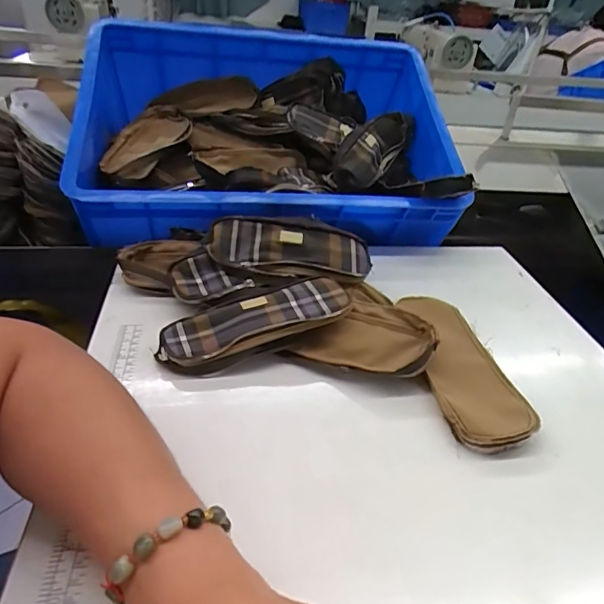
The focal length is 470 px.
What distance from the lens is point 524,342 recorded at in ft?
1.685

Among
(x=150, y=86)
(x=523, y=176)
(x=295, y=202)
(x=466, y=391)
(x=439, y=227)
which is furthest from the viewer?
(x=523, y=176)

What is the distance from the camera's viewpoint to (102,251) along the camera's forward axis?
60.6 cm

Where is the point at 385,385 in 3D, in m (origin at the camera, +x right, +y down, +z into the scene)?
(0.077, 0.078, 0.431)

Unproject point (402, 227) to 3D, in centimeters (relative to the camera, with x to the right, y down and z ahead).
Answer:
(14.1, -10.5, 65.3)

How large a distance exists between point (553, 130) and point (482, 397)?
869 millimetres

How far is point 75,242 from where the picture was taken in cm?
61.0

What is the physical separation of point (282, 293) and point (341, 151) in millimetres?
301

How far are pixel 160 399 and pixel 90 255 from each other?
28.5 centimetres

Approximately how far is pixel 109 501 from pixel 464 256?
549 millimetres

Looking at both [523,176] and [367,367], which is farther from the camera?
[523,176]

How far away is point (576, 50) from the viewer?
2016 millimetres

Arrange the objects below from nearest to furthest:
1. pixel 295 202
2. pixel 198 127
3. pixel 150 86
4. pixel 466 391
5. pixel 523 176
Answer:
pixel 466 391 < pixel 295 202 < pixel 198 127 < pixel 150 86 < pixel 523 176

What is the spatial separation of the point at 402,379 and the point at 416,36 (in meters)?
1.830

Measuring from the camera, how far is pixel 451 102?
128.0 centimetres

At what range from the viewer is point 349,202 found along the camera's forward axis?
599 millimetres

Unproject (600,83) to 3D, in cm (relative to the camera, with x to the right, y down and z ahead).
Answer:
(93.5, -68.5, 146.1)

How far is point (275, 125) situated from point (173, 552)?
60.0cm

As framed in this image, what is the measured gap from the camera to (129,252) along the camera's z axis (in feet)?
1.737

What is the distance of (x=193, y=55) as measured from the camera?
0.765 m

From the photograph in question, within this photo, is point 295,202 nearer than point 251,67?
Yes

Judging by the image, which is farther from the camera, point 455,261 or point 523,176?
point 523,176

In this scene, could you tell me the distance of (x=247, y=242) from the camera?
0.518 metres
